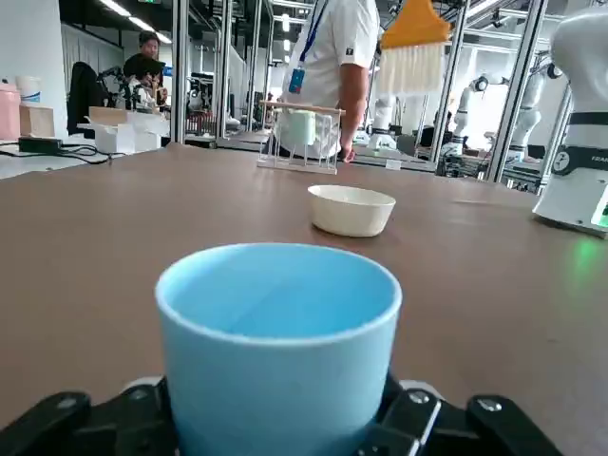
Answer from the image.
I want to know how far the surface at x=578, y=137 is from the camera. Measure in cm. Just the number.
66.2
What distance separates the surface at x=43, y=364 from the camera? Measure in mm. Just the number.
187
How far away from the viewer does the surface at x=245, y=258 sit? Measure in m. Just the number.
0.131
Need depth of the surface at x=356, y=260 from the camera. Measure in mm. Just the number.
129
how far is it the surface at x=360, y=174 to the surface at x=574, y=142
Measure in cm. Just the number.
54.4
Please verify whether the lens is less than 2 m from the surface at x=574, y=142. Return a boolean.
True
